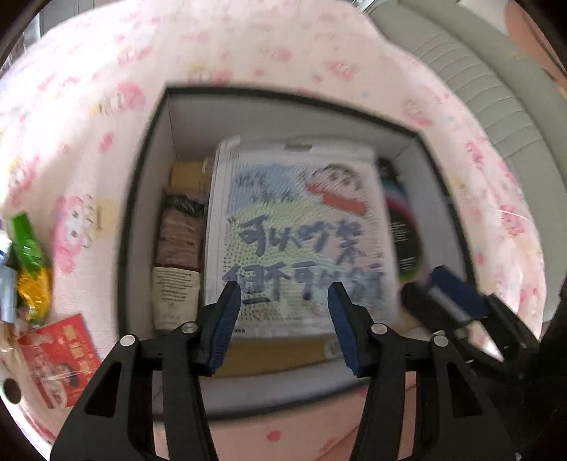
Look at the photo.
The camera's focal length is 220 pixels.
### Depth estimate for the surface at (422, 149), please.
roughly 220 mm

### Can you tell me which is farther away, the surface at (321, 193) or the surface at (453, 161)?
the surface at (453, 161)

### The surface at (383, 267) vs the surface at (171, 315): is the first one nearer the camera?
no

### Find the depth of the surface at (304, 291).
roughly 166 mm

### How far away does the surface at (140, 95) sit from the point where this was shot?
roughly 228 mm

